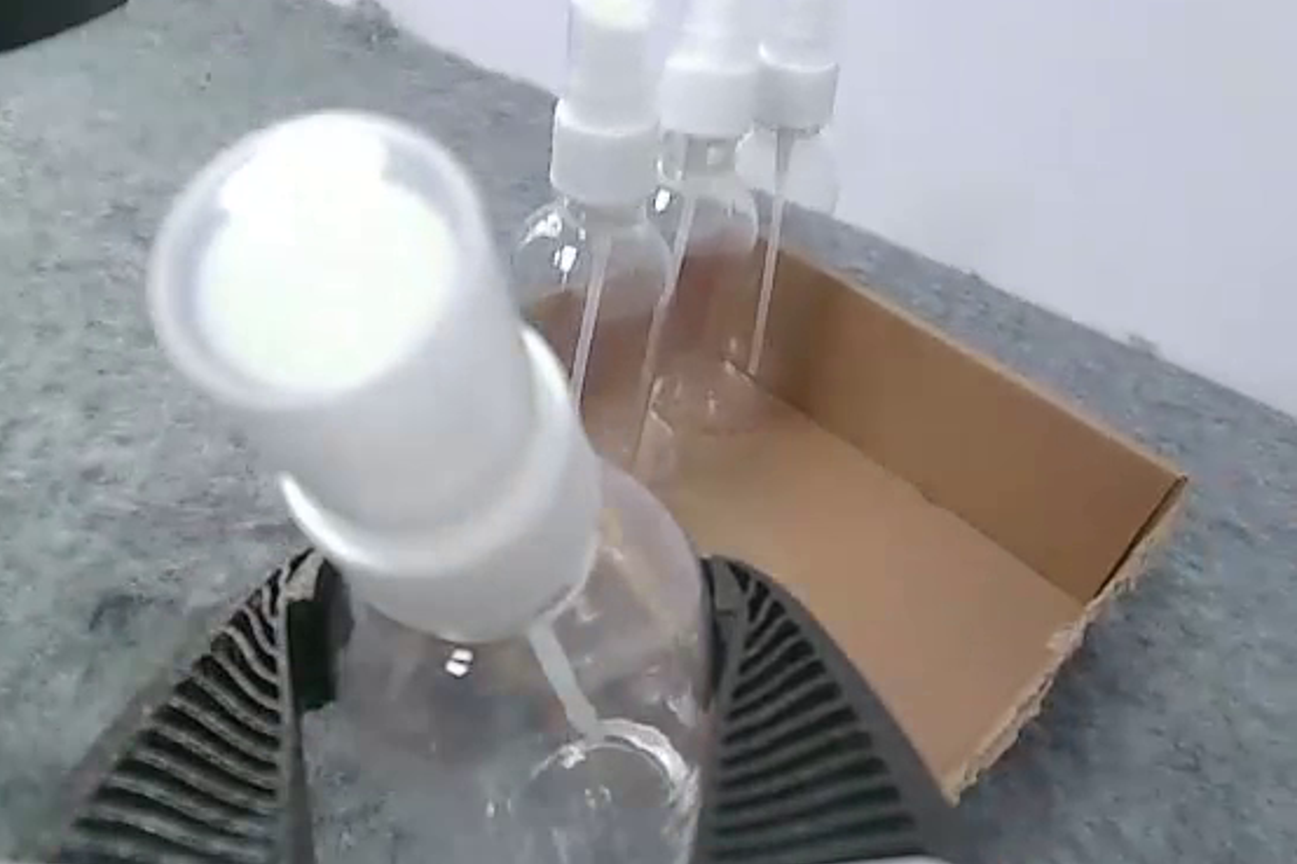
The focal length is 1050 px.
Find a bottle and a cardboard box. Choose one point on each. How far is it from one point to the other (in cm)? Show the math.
Bottle: pixel (525, 661), depth: about 10.5 cm
Cardboard box: pixel (946, 511), depth: about 33.4 cm
Gap across the image: about 12.5 cm
Depth gap = 33.4 - 10.5 = 22.9 cm
Distance = sqrt(gap across the image^2 + depth gap^2) = sqrt(12.5^2 + 22.9^2) = 26.1 cm
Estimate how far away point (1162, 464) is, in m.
0.281
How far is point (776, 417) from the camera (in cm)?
35.8
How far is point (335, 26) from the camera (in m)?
0.566
